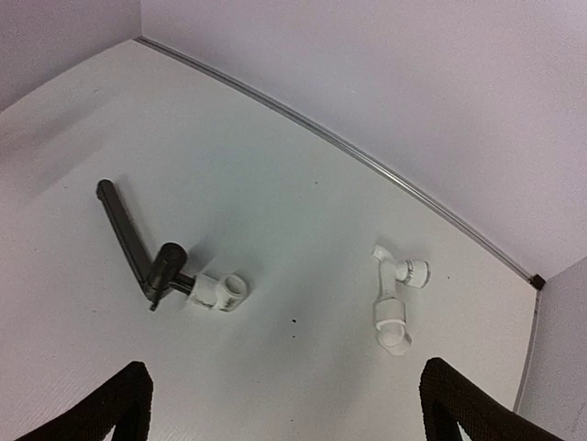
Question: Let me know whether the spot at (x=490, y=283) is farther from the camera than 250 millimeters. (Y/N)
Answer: Y.

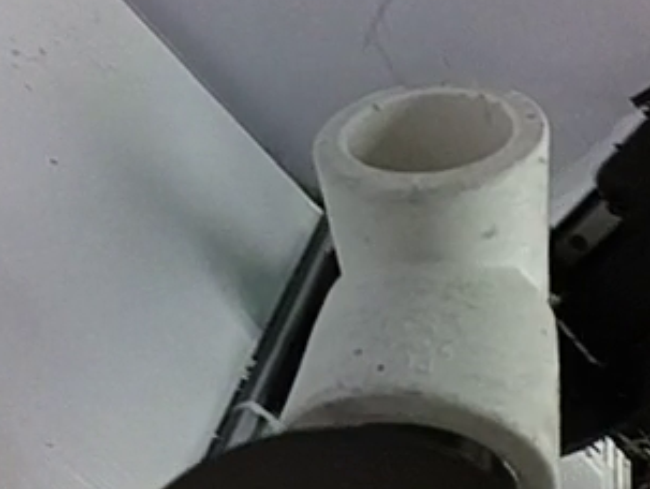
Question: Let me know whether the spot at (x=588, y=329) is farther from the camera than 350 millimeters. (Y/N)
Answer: N.

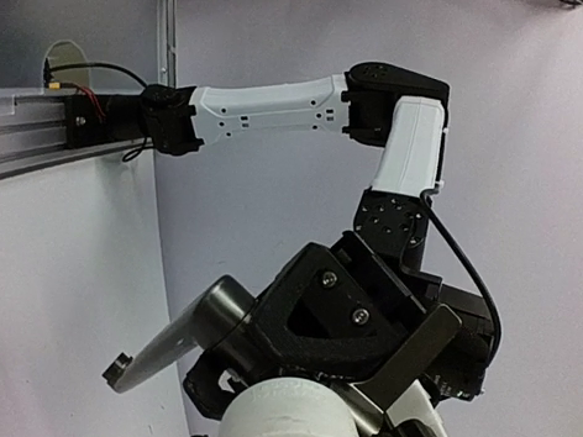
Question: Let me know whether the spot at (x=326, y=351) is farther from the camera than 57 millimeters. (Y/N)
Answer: Y.

